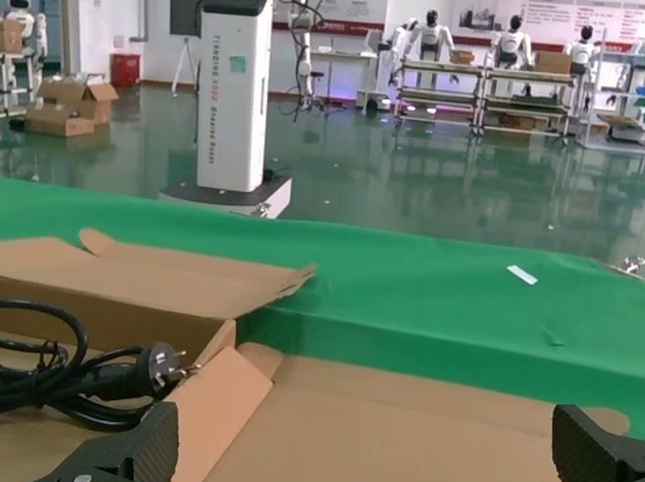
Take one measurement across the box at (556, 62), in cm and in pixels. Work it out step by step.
Physical size: about 35.1 cm
Edges: (537, 61), (571, 64)
Size in the image = sqrt((571 - 537)^2 + (64 - 61)^2) = 34 px
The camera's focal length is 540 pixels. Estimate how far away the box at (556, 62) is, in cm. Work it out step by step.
Distance from the camera = focal length * physical size / size in the image = 540 * 35.1 / 34 = 557.5 cm
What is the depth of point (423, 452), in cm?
36.5
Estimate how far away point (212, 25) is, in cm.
239.0
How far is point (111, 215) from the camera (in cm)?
78.4
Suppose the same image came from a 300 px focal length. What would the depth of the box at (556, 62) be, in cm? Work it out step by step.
Distance from the camera = focal length * physical size / size in the image = 300 * 35.1 / 34 = 309.7 cm
